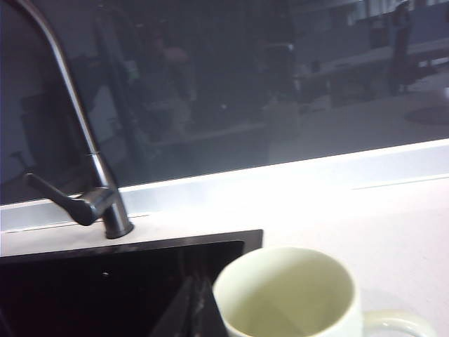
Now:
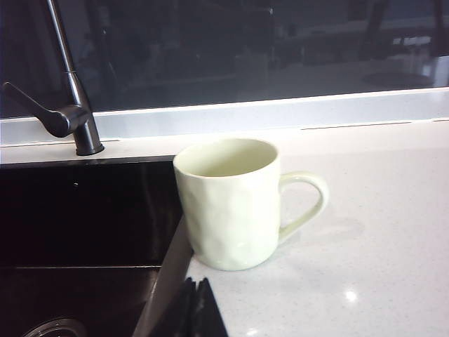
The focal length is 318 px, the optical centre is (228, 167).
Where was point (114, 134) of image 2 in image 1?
[143, 208]
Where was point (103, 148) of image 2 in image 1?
[132, 227]
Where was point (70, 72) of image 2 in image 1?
[93, 154]
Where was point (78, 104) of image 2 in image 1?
[104, 186]
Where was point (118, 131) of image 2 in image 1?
[147, 205]
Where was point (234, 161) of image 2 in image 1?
[289, 276]
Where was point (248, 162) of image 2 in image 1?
[307, 279]
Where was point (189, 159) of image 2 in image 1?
[230, 284]
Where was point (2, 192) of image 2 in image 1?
[29, 287]
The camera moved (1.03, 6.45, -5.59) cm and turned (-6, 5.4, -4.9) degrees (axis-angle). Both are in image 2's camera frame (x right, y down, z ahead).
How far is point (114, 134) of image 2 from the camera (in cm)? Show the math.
Same point in image 1: (143, 208)
Lens distortion: small
With the camera's turn undone = (143, 208) rotated by (6, -5.4, 4.9) degrees = (109, 166)
Shift in y = 166 − 134 = 32 px
Pixels from centre = 166 − 167 = -1 px
Depth = (focal length × move down − pixels from centre × move ahead) / shift = (318 × 6.45 − (-1) × (-5.59)) / 32 = (2051.1 − 5.59) / 32 = 2045.51 / 32 = 63.9 cm
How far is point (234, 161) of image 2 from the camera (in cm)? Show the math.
Same point in image 1: (289, 276)
Lens distortion: small
With the camera's turn undone = (289, 276) rotated by (6, -5.4, 4.9) degrees = (249, 242)
Shift in y = 242 − 161 = 81 px
Pixels from centre = 242 − 167 = 75 px
Depth = (focal length × move down − pixels from centre × move ahead) / shift = (318 × 6.45 − 75 × (-5.59)) / 81 = (2051.1 − (-419.25)) / 81 = 2470.35 / 81 = 30.5 cm
